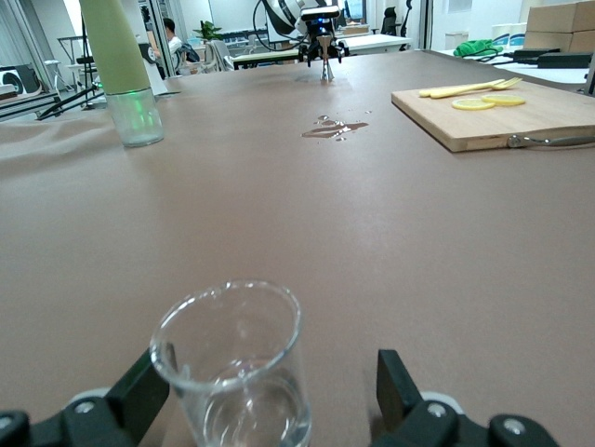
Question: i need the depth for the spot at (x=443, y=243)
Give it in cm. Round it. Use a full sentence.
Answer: From the lens, the spot at (x=443, y=243) is about 25 centimeters away.

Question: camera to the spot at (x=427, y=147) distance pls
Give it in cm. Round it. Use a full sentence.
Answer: The spot at (x=427, y=147) lies at roughly 43 centimeters from the camera.

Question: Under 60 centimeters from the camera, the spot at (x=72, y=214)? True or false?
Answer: true

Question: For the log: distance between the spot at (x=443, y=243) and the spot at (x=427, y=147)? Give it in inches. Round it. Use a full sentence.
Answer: In the real scene, the spot at (x=443, y=243) and the spot at (x=427, y=147) are separated by 8 inches, point to point.

